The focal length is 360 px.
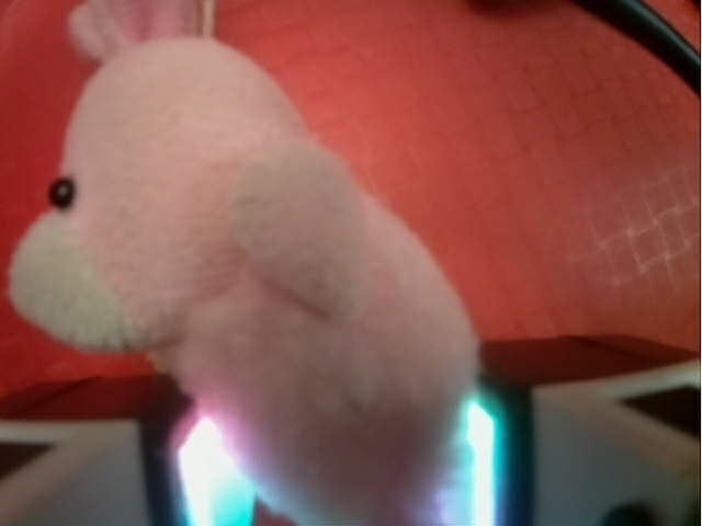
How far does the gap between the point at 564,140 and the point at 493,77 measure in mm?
22

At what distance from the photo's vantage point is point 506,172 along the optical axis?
0.08 m

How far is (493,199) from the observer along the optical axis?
7.8cm

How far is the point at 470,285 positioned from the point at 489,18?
6.4 centimetres

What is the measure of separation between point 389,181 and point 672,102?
3.31 inches

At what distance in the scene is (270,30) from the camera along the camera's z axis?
7.6cm

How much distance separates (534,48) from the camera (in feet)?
0.27

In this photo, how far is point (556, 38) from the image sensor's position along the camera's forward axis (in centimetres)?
8.2

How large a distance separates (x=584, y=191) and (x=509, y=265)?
0.03 metres

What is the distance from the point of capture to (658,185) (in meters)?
0.08

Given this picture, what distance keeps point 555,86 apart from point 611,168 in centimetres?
2.4

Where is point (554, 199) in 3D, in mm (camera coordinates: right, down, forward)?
(50, -16, 80)

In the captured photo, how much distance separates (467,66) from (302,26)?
0.04m

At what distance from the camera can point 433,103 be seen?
7.8 cm

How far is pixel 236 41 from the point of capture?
0.247 feet

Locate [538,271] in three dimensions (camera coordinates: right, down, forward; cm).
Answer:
(4.5, 0.1, 7.8)

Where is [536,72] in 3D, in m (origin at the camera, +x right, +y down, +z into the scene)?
(0.048, -0.046, 0.081)

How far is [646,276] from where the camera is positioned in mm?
81
